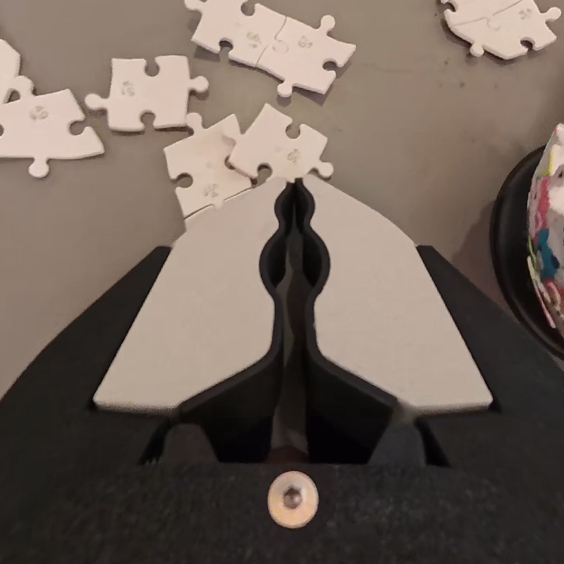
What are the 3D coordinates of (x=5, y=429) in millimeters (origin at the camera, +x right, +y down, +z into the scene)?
(-40, 20, 67)

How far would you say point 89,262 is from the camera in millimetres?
142

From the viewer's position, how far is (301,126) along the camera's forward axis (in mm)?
146

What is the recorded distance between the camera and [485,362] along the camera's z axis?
0.071 meters

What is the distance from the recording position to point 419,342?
0.245 ft

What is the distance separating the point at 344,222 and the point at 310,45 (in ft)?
0.287

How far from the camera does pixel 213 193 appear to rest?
0.144m

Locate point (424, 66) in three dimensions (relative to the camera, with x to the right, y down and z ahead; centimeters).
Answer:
(5.8, -8.9, 15.2)

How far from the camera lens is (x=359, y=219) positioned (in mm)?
102

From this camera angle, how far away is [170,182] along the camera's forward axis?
0.472 feet

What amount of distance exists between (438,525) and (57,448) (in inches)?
2.00

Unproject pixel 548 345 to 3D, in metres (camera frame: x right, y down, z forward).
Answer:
(0.097, 0.021, 0.152)

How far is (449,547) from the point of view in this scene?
0.165 feet

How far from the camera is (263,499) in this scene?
5.5 centimetres
